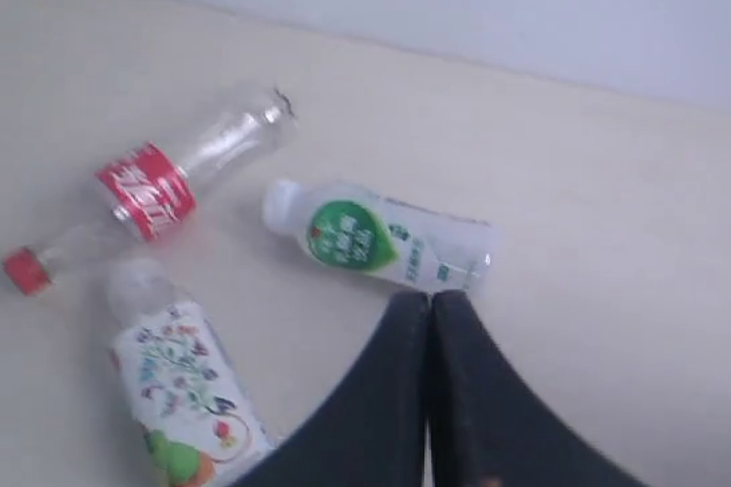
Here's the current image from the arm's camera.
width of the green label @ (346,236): 6.1cm.
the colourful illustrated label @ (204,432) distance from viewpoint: 37.4cm.
